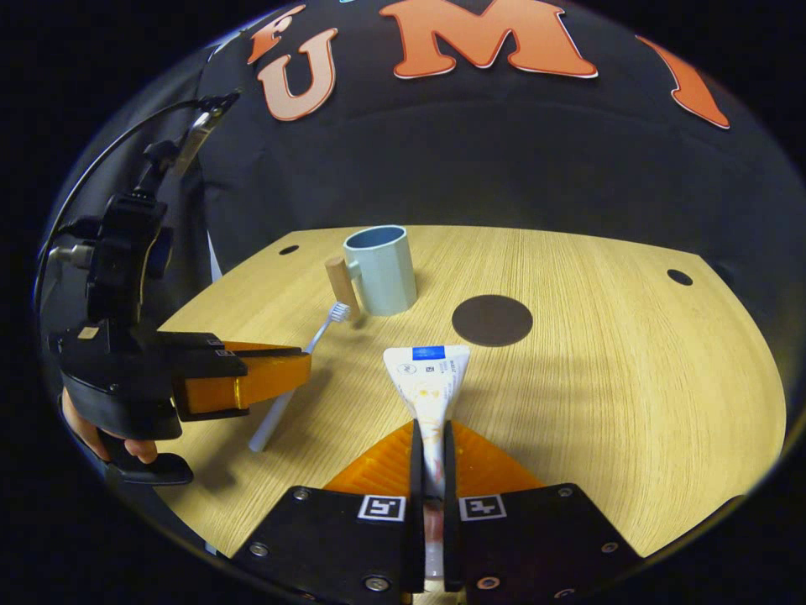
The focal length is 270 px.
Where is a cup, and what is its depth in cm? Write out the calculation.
Pixel: (381, 270)
Edge pixels: (330, 280), (412, 265)
Size in the image = √((412 − 330)² + (280 − 265)²) = 83 px
Physical size ≈ 10.1 cm
Depth = focal length × physical size ÷ size in the image = 270 × 10.1 ÷ 83 = 32.9 cm
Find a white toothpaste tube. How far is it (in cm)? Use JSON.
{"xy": [426, 379], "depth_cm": 14.9}
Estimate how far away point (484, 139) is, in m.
0.383
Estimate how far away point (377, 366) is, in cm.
28.1
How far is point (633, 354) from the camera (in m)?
0.228
